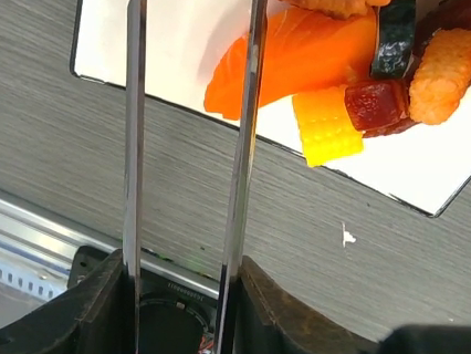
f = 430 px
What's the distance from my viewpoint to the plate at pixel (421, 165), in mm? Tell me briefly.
The plate at pixel (421, 165) lies at roughly 218 millimetres from the camera.
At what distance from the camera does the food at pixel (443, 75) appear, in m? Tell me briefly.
The range from the camera to the food at pixel (443, 75) is 0.147 metres.
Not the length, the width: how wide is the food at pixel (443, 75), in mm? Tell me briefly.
From the image, the width of the food at pixel (443, 75) is estimated at 18 millimetres.
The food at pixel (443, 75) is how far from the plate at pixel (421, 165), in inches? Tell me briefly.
Going straight from the plate at pixel (421, 165) to the food at pixel (443, 75) covers 3.2 inches.
